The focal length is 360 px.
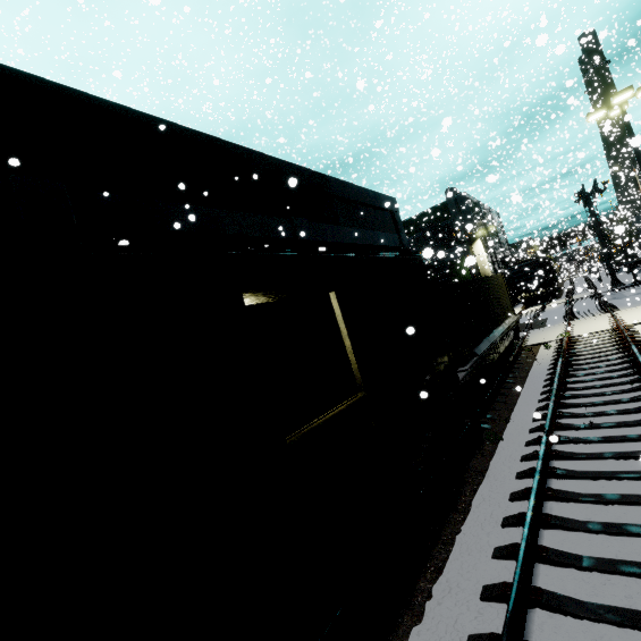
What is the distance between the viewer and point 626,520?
509 cm

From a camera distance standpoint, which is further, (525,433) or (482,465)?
(525,433)

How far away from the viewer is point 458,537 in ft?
19.3

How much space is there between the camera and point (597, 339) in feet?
53.9

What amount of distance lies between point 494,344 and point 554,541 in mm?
10192

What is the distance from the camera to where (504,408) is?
1120cm

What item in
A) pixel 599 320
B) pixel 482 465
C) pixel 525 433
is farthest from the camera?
pixel 599 320

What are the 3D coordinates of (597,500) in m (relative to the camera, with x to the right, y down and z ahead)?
(4.19, 2.74, 5.57)

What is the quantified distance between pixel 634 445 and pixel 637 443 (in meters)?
0.10

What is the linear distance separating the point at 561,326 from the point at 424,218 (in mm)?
23616

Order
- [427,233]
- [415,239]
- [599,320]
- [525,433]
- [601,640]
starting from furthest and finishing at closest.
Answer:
[415,239] → [427,233] → [599,320] → [525,433] → [601,640]

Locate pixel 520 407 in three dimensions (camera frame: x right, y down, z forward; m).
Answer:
(5.94, 2.61, 10.95)

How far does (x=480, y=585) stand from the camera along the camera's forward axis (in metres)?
4.64

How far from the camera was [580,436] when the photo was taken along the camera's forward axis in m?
7.91

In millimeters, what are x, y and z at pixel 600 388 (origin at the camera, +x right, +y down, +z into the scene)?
(7844, 1915, 10405)

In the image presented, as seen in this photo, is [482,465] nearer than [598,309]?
Yes

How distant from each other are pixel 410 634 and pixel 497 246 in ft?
186

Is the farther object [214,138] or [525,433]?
[214,138]

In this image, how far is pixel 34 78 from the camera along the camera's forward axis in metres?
7.85

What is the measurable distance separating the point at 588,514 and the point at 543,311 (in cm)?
3307

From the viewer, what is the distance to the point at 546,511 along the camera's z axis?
18.8 feet

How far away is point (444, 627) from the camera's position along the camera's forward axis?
4238 mm

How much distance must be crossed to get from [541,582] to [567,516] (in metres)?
1.50
